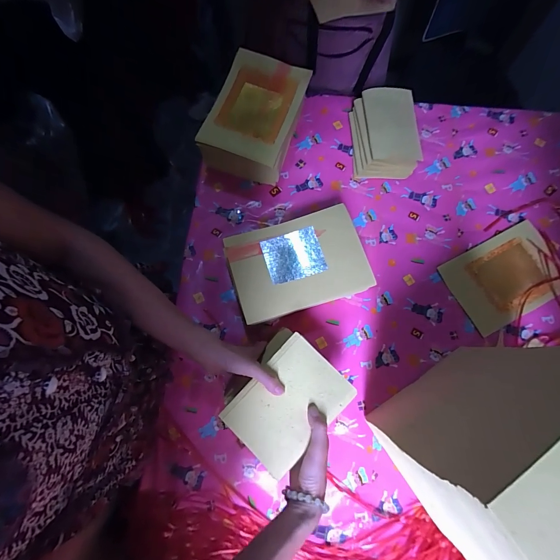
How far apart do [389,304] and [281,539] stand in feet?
1.367

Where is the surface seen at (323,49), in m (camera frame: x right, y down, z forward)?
(0.098, -0.517, 0.690)

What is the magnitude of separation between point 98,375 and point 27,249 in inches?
5.14

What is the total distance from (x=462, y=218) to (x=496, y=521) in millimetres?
564

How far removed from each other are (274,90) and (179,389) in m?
0.610

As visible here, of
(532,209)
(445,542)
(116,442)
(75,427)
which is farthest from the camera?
(532,209)

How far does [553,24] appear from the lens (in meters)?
1.059

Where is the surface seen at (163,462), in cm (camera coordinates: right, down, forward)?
(-20.3, 31.9, 53.5)

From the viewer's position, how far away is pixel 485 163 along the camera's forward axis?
0.673 m

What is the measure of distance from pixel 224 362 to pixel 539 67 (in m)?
1.620

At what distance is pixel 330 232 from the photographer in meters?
0.548

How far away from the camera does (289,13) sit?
64.6 centimetres

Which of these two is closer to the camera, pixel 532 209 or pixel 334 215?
pixel 334 215

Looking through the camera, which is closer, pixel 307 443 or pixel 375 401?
pixel 307 443

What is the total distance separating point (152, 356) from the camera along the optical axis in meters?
0.443

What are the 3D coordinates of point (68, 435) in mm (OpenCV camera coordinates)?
(-166, 122, 242)

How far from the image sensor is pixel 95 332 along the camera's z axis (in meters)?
0.278

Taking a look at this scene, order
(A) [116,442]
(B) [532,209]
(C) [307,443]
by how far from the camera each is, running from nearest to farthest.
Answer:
(A) [116,442] → (C) [307,443] → (B) [532,209]

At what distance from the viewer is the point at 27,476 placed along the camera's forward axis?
0.199 meters

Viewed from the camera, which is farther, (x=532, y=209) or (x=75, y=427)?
(x=532, y=209)

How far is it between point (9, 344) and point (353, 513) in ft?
1.863

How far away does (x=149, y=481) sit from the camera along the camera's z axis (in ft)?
1.744

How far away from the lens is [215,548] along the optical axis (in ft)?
1.600
